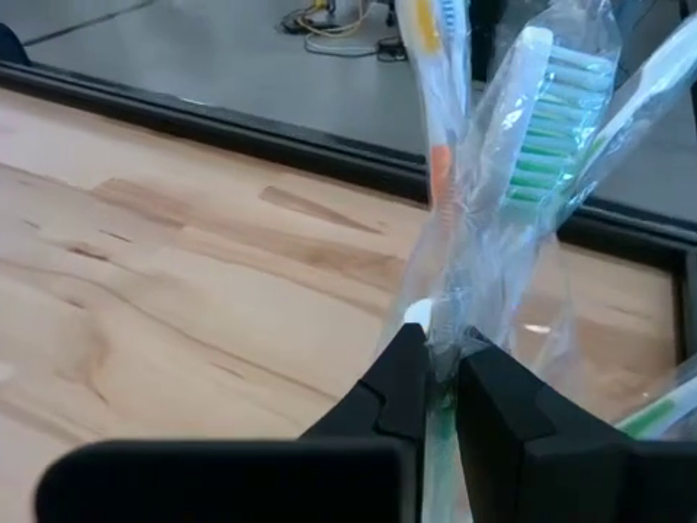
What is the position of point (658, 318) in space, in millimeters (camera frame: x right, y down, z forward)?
(190, 35, 270)

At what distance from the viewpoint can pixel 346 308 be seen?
0.928 ft

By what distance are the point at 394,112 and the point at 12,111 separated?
2.123 meters

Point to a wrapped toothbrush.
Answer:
[527,160]

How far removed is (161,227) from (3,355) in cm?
11.8

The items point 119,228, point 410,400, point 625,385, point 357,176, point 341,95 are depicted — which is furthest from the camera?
point 341,95

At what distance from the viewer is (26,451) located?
22.6cm

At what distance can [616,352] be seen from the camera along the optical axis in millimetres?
254

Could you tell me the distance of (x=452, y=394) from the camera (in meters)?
0.092

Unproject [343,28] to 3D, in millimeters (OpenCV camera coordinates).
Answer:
(-28, -1601, 3257)

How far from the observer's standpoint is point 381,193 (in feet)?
1.207

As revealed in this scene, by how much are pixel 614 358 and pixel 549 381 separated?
4.5 cm

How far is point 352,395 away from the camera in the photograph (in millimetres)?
71

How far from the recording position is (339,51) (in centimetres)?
301.0

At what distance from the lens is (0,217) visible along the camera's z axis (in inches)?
13.96

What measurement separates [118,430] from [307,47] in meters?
3.204

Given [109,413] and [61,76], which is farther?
[61,76]

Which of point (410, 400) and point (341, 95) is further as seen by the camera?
point (341, 95)
